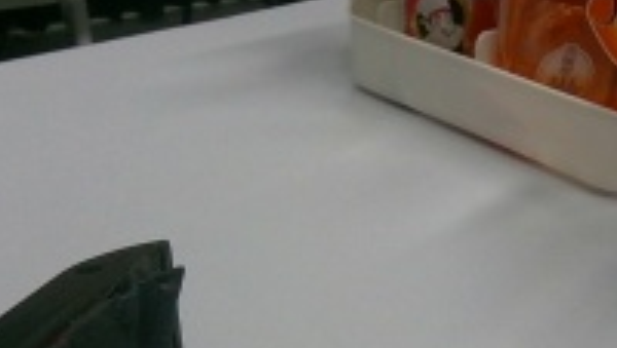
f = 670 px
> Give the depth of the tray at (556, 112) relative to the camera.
35.4 cm
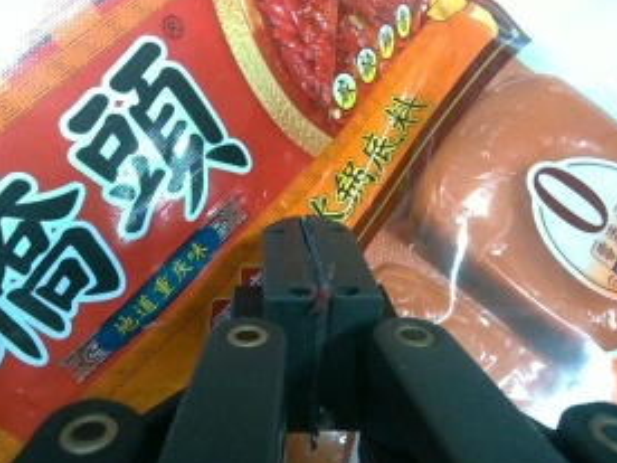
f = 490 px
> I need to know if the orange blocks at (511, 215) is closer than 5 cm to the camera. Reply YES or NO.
NO
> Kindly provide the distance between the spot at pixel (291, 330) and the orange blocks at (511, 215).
5.9 cm
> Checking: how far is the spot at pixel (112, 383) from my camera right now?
10.5 cm
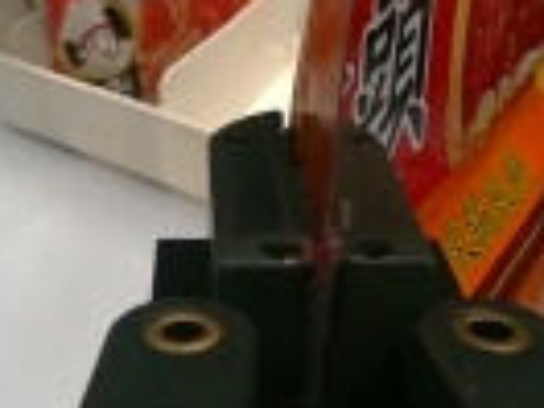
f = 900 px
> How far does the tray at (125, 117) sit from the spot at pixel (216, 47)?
5.4 cm
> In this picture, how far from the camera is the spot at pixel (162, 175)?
39.9 cm
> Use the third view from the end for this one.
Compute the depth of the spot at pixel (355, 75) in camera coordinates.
46.2 cm
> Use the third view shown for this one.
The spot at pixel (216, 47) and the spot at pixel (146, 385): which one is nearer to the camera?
The spot at pixel (146, 385)
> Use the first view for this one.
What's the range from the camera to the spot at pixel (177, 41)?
53.5 cm
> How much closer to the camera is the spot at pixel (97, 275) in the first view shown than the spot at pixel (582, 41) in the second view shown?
8.7 cm
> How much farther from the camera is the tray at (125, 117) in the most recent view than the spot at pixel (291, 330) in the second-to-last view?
30.3 cm
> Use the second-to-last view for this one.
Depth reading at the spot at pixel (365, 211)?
10.8 cm
